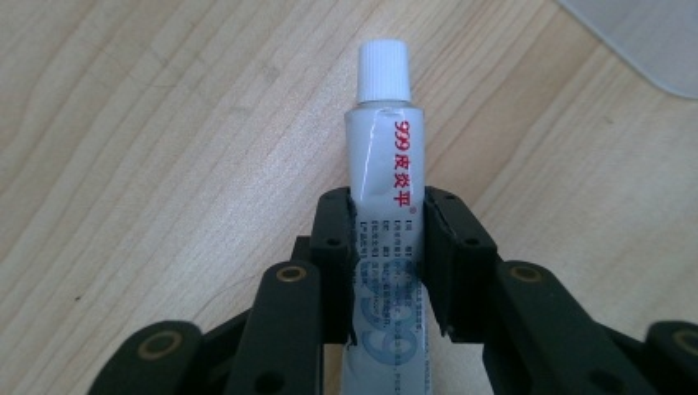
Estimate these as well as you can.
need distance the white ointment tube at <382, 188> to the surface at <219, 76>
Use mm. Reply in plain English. Just about 72 millimeters.
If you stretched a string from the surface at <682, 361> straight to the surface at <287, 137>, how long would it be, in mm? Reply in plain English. Best guess: 107 millimeters.
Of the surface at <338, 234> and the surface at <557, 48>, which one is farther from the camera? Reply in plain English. The surface at <557, 48> sits farther back.
